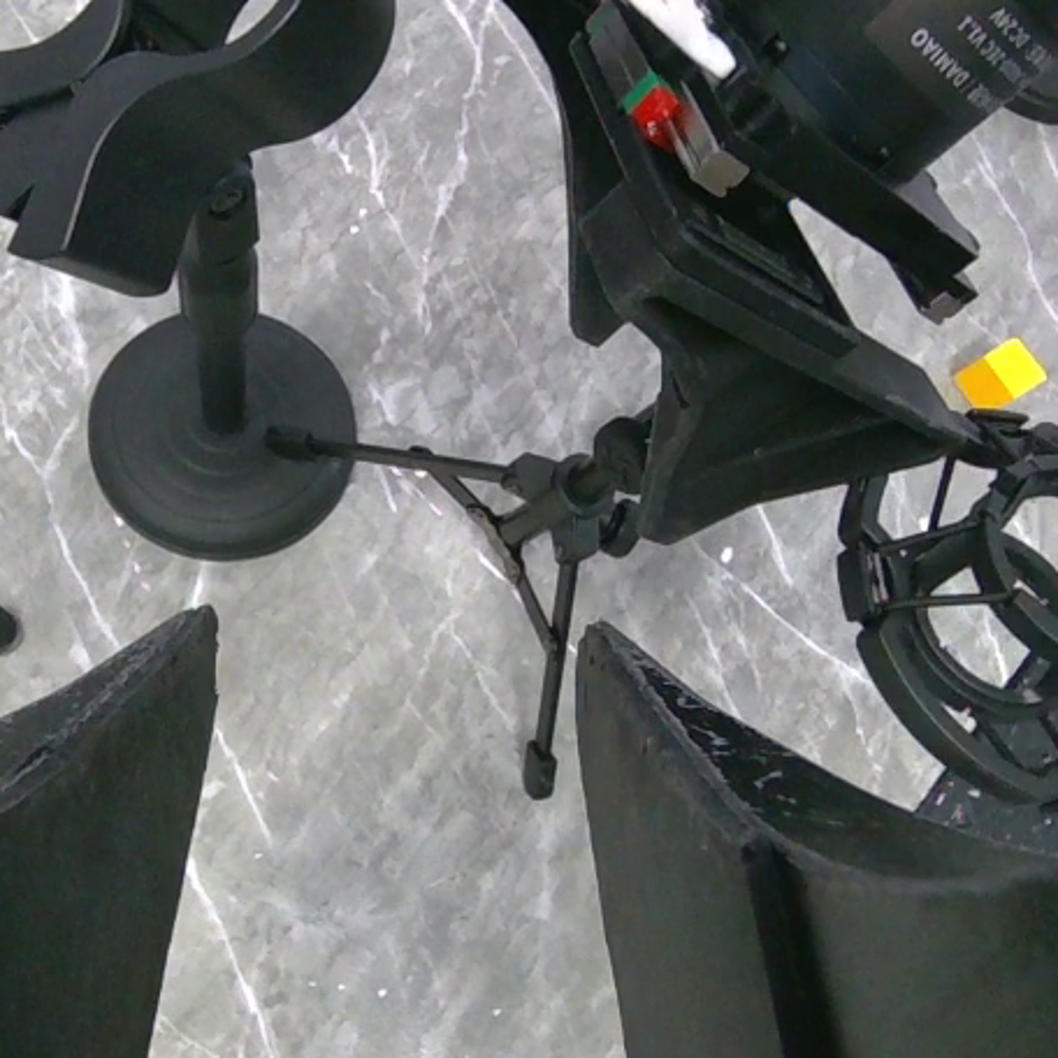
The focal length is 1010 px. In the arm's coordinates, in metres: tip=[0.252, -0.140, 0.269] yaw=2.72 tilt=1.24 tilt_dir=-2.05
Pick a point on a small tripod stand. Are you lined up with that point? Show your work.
Small tripod stand: pixel (571, 511)
Spot straight below the gripper: (307, 788)
Error right in the image ≈ 0.080 m
Error up in the image ≈ 0.086 m
Image right, in the arm's axes = (cos(yaw), sin(yaw)) = (cos(2.72), sin(2.72)) = (-0.912, 0.409)
Image up, in the arm's axes = (-sin(yaw), cos(yaw)) = (-0.409, -0.912)
Move = error right × image right + error up × image up = 0.080 × (-0.912, 0.409) + 0.086 × (-0.409, -0.912) = (-0.108, -0.046) m
Target = tip + move = (0.252, -0.140) + (-0.108, -0.046) = (0.144, -0.186) m
Length of the move = √((-0.108)² + (-0.046)²) = 0.117 m
Lined up (within 0.02 m)? 0.117 ≥ 0.02, so no
